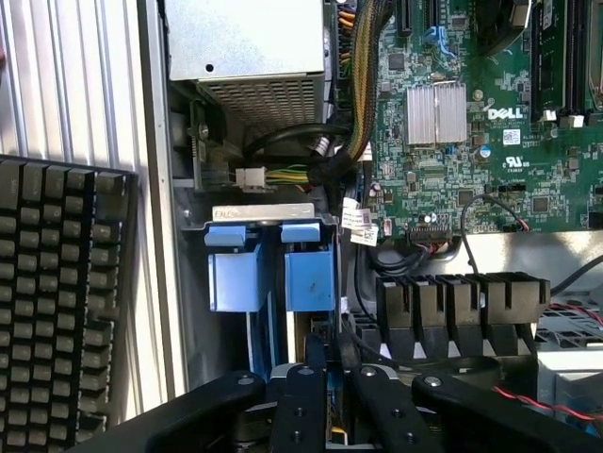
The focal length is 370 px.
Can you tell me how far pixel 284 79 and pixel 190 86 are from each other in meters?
0.041

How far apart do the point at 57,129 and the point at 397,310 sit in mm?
321

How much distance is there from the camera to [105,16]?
0.314 metres

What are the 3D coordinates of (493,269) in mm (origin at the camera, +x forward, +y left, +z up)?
(307, -160, -32)

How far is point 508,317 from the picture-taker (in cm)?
22.3

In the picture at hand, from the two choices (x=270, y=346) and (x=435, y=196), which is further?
(x=435, y=196)

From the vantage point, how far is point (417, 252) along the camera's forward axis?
29.3cm

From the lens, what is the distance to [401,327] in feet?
0.743

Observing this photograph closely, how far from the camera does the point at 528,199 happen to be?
0.290 metres

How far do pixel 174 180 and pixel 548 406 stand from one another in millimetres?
245

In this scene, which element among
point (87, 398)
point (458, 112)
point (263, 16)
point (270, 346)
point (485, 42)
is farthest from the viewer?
point (87, 398)

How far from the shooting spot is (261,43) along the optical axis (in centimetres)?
14.6

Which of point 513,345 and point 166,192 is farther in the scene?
point 513,345

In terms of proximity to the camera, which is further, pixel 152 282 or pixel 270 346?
pixel 152 282

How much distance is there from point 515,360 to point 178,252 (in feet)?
0.667

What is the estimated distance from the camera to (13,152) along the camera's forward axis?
325 millimetres

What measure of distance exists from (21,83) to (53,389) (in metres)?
0.264

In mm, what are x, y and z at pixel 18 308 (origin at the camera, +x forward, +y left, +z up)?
(303, 234, -64)

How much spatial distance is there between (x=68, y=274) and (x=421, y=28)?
338 millimetres

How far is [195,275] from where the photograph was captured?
170 millimetres

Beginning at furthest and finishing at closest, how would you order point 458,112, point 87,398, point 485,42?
point 87,398
point 458,112
point 485,42

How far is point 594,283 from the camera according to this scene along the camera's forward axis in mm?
298

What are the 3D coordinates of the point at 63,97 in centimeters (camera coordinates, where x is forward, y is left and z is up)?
(32.1, 20.8, 11.7)
